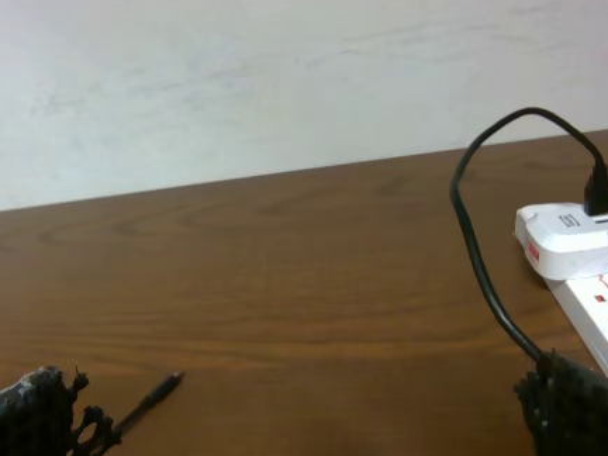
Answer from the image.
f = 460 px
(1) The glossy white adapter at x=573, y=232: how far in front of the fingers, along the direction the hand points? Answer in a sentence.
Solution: Depth-wise, along the approach, the glossy white adapter at x=573, y=232 lies in front of the fingers by 212 mm.
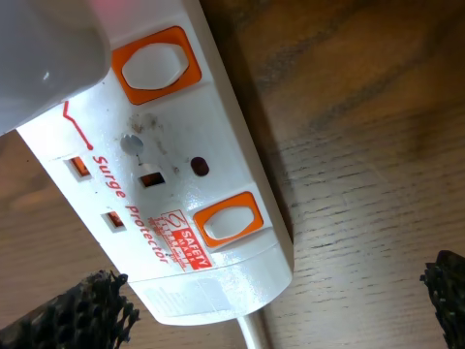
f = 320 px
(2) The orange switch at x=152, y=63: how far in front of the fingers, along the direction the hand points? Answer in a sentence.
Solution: Depth-wise, along the approach, the orange switch at x=152, y=63 lies in front of the fingers by 18 mm.
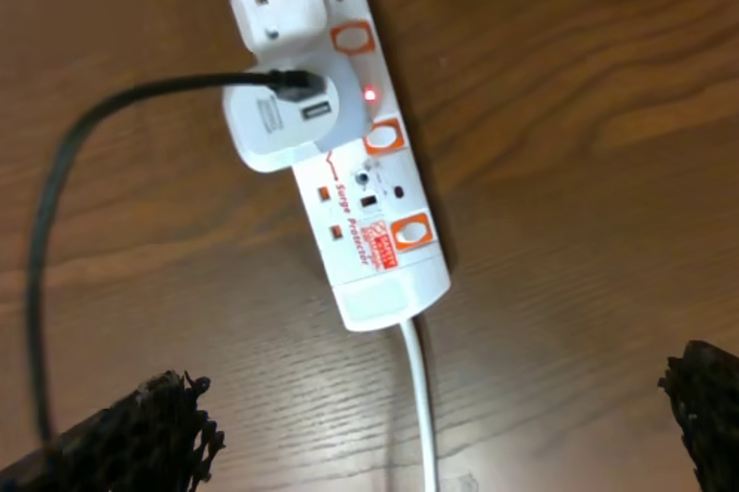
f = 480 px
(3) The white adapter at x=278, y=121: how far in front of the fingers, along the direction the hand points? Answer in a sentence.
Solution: Depth-wise, along the approach, the white adapter at x=278, y=121 lies in front of the fingers by 154 mm.
